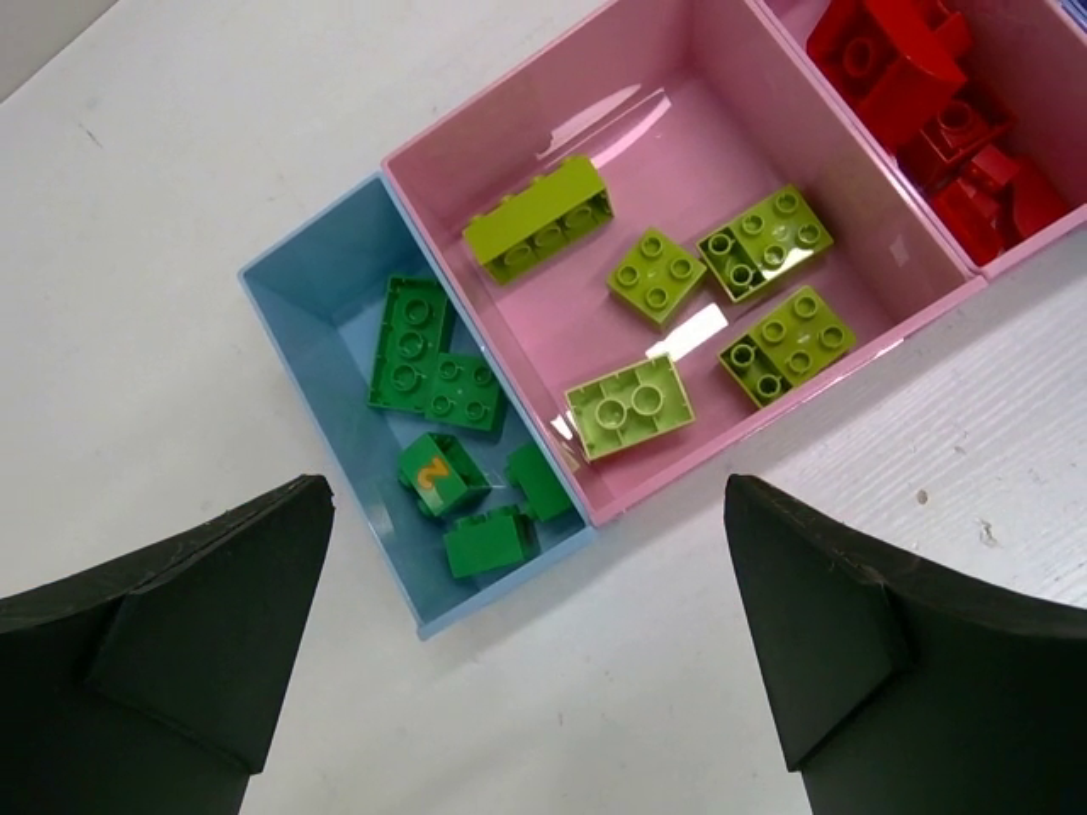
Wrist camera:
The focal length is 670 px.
The real width of the green brick near <639, 403> is roughly 3 centimeters.
The real-world length of the green brick near <639, 403> comes to approximately 5 centimeters.
Going straight from the green brick near <639, 403> to the wide pink tray near <700, 109> covers 14 centimeters.
In this image, the depth of the green brick near <639, 403> is roughly 28 centimeters.
The estimated depth of the wide pink tray near <700, 109> from the camera is 31 centimeters.
